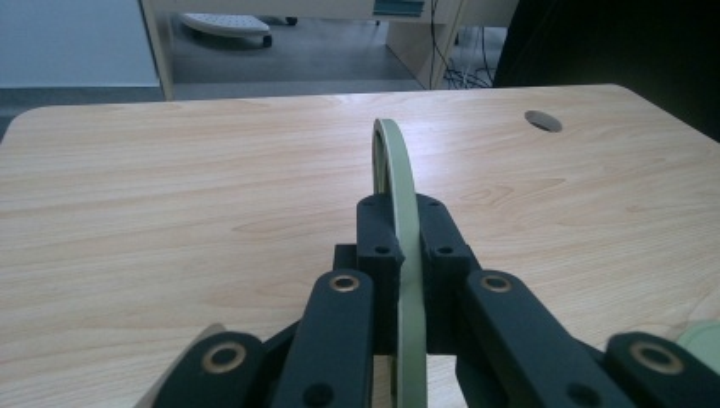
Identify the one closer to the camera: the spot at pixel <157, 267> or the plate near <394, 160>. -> The plate near <394, 160>.
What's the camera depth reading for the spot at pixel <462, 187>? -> 0.343 meters.
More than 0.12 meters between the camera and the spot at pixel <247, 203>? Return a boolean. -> True
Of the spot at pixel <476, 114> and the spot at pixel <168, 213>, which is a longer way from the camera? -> The spot at pixel <476, 114>.
